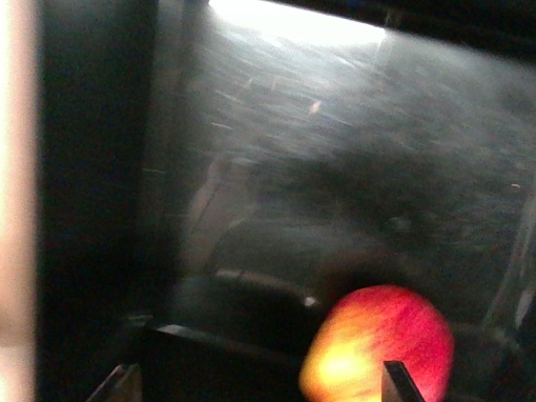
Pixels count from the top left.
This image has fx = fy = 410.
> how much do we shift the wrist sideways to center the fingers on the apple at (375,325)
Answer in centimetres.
5.8 right
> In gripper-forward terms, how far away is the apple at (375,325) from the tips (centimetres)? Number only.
6.2
